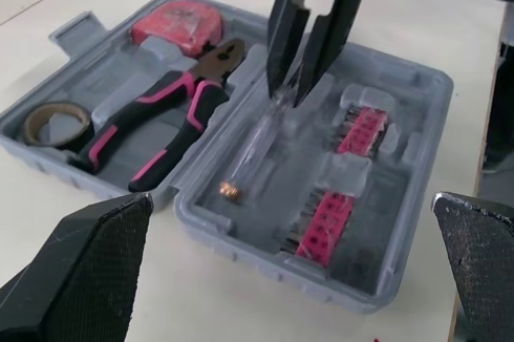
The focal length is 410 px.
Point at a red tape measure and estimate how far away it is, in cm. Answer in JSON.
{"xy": [170, 26], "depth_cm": 31.5}
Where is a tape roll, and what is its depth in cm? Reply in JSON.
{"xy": [60, 124], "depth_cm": 25.4}
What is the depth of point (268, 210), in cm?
22.9
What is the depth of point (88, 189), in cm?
22.6
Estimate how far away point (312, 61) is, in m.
0.222
